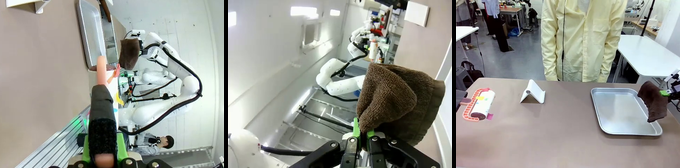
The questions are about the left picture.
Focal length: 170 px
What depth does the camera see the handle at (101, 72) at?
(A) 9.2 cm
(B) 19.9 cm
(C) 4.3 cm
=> (B)
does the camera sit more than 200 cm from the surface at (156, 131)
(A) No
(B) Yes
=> (B)
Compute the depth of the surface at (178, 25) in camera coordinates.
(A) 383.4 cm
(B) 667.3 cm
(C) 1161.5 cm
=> (A)
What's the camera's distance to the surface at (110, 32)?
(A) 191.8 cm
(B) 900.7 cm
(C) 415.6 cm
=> (C)
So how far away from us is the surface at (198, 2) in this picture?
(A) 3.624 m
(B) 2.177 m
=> (A)
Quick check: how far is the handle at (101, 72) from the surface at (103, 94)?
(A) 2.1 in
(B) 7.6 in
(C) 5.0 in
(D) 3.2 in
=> (A)
